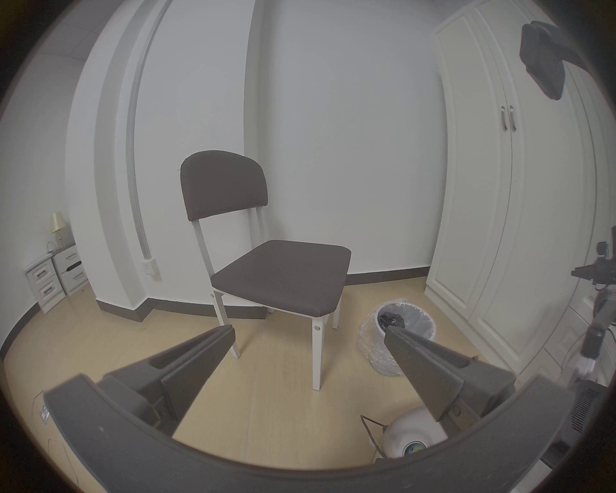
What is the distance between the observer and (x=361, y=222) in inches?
39.50

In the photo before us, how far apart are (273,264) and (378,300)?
2.563 feet

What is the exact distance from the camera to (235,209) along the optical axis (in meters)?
0.53

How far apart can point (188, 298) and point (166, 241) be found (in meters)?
0.34

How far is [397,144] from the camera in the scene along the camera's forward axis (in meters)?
0.83

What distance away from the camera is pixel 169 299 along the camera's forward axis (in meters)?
0.79

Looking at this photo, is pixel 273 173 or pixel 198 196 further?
pixel 273 173

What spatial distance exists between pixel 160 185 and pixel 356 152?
3.372 feet

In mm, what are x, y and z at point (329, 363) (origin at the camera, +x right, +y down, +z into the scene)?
(86, 488, 605)

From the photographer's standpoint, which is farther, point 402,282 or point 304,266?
point 402,282

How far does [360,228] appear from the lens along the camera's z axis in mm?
1014

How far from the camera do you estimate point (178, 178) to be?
1.896 ft

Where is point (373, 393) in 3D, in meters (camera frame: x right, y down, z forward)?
(0.241, 0.541, 0.460)

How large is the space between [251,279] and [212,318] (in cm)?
64.9

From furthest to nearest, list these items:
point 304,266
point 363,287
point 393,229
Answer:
point 363,287, point 393,229, point 304,266

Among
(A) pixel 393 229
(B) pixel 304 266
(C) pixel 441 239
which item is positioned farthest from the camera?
(A) pixel 393 229

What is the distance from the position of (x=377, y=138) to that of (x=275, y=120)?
59.0 centimetres

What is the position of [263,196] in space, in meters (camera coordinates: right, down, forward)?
(-0.194, -0.218, 0.674)

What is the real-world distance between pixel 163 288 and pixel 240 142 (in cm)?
90.5

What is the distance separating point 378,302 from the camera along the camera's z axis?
3.167 ft

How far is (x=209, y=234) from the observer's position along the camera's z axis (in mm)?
666

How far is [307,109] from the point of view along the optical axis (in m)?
0.75

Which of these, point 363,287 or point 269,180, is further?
point 363,287
